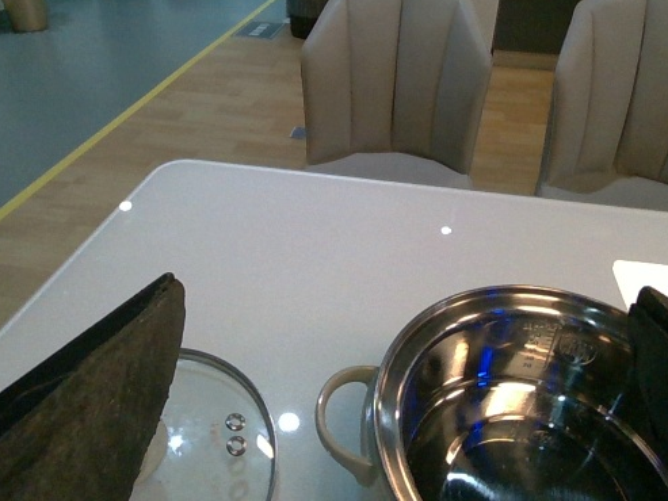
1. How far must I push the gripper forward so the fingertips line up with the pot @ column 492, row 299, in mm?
232 mm.
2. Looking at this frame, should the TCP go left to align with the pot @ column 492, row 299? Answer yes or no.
No.
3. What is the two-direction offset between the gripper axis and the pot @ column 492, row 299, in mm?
95 mm to the right, then 210 mm down.
